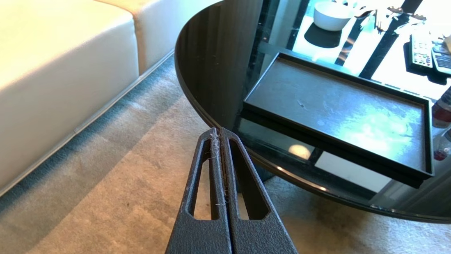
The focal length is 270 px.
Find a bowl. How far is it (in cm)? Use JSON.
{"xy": [332, 13], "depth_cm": 86.9}
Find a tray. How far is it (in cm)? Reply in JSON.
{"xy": [363, 120], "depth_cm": 54.3}
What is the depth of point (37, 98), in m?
0.723
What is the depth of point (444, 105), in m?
0.607
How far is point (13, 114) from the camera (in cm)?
67.7
